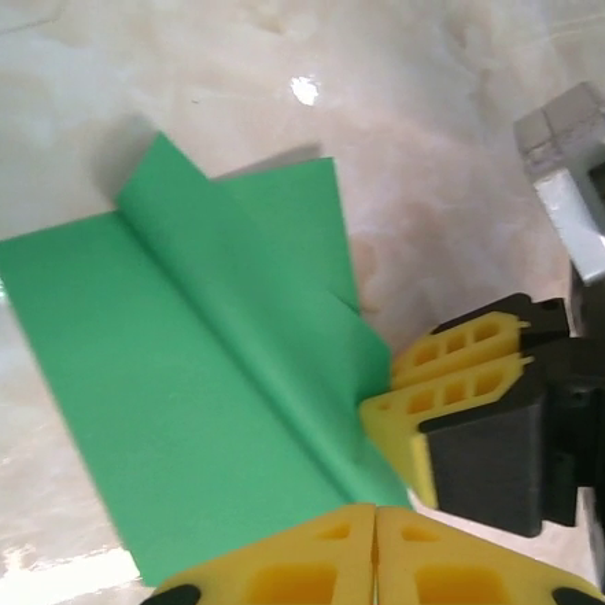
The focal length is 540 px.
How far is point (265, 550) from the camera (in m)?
0.073
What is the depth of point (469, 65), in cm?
21.2
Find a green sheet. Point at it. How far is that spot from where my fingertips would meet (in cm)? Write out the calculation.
Where the fingertips would meet: at (377, 531), depth ≈ 9.4 cm
Green sheet: at (209, 356), depth ≈ 15.4 cm
Ahead = object depth − fingertip depth = 15.4 − 9.4 = 6.0 cm
Right of the fingertips ≈ -4.7 cm
Down from the fingertips ≈ -2.8 cm
Total distance = √(ahead² + right² + down²) = √(6.0² + (-4.7)² + (-2.8)²) = 8.1 cm
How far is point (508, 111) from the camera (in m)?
0.233
